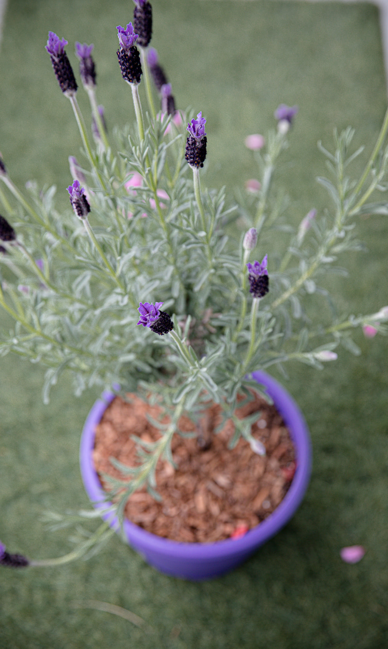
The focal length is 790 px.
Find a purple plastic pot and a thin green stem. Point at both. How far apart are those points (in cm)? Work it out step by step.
Purple plastic pot: at (220, 549), depth ≈ 66.4 cm
Thin green stem: at (78, 551), depth ≈ 62.4 cm
Gap across the image ≈ 11.4 cm
Depth gap = 66.4 - 62.4 = 4.0 cm
Distance = √(gap across the image² + depth gap²) = √(11.4² + 4.0²) = 12.1 cm
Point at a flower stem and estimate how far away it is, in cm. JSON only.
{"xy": [148, 80], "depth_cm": 53.0}
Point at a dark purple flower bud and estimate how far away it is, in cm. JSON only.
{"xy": [61, 64], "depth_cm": 48.3}
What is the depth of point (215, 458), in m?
0.748
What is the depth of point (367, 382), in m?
0.906
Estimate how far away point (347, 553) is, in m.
0.784
